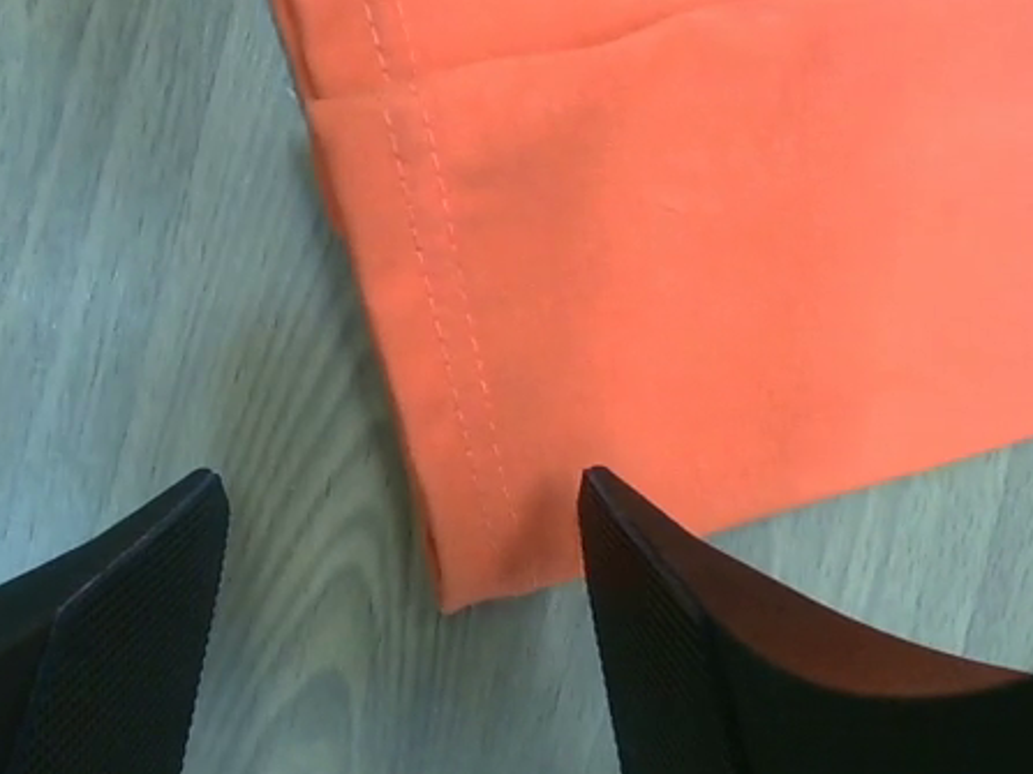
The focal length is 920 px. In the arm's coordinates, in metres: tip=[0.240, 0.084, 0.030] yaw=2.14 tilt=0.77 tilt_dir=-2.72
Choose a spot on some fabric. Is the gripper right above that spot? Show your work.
Fabric: at (740, 132)
Going straight down, the gripper lands at: (388, 468)
Error right in the picture ≈ 0.065 m
Error up in the picture ≈ 0.058 m
Picture right, in the arm's axes = (cos(yaw), sin(yaw)) = (cos(2.14), sin(2.14)) = (-0.539, 0.842)
Picture up, in the arm's axes = (-sin(yaw), cos(yaw)) = (-0.842, -0.539)
Move = error right · picture right + error up · picture up = 0.065 · (-0.539, 0.842) + 0.058 · (-0.842, -0.539) = (-0.084, 0.023) m
Target = tip + move = (0.240, 0.084) + (-0.084, 0.023) = (0.156, 0.107) m
Distance to move = √((-0.084)² + 0.023²) = 0.087 m
Lined up (within 0.02 m)? 0.087 ≥ 0.02, so no
